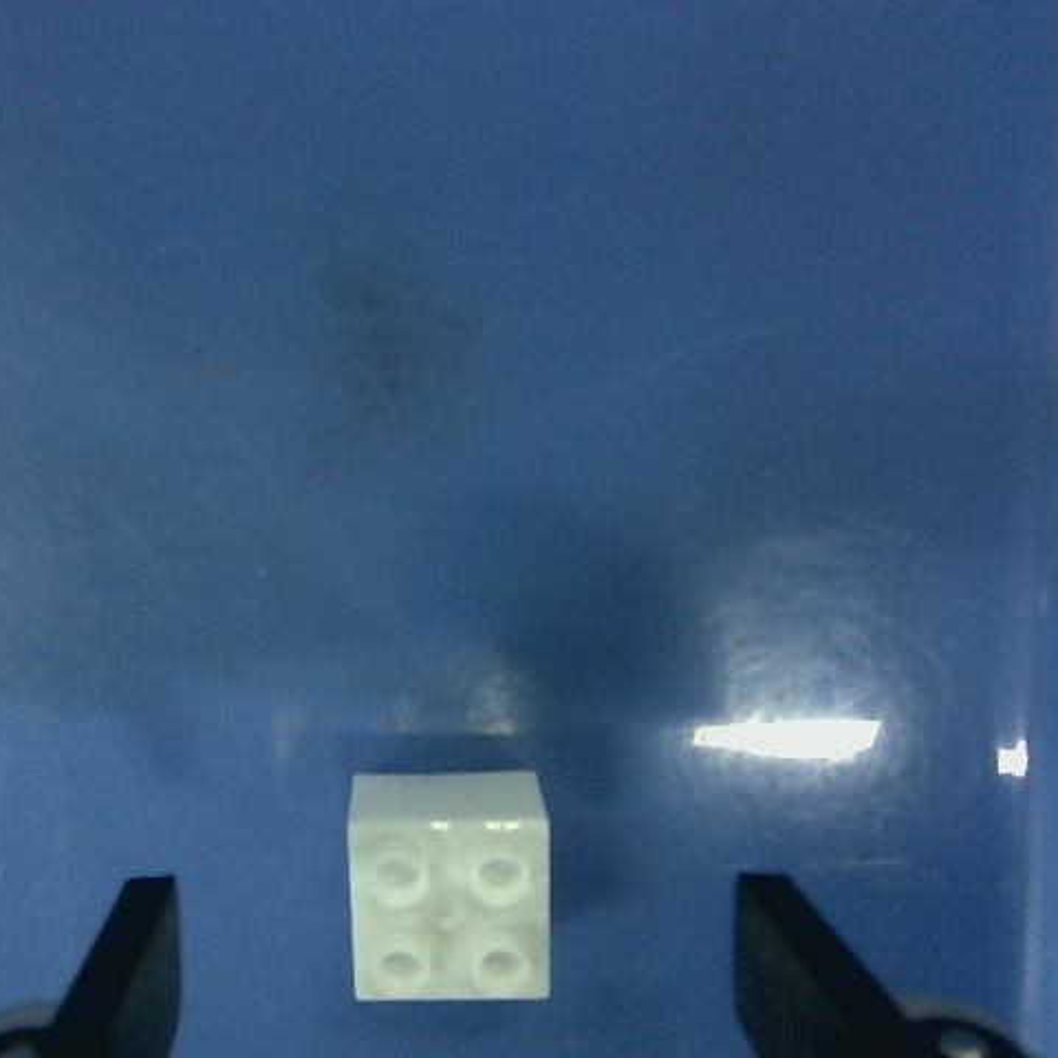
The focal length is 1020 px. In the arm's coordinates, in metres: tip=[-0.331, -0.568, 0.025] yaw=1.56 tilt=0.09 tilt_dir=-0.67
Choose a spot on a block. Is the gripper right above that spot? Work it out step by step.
Block: at (448, 849)
Spot straight below the gripper: (460, 859)
Offset right in the picture ≈ -0.002 m
Offset up in the picture ≈ 0.002 m
Picture right, in the arm's axes = (cos(yaw), sin(yaw)) = (cos(1.56), sin(1.56)) = (0.011, 1.000)
Picture up, in the arm's axes = (-sin(yaw), cos(yaw)) = (-1.000, 0.011)
Move = offset right × picture right + offset up × picture up = -0.002 × (0.011, 1.000) + 0.002 × (-1.000, 0.011) = (-0.002, -0.002) m
Goal = tip + move = (-0.331, -0.568) + (-0.002, -0.002) = (-0.333, -0.570) m
Length of the move = √((-0.002)² + (-0.002)²) = 0.003 m
Lined up (within 0.02 m)? 0.003 < 0.02, so yes
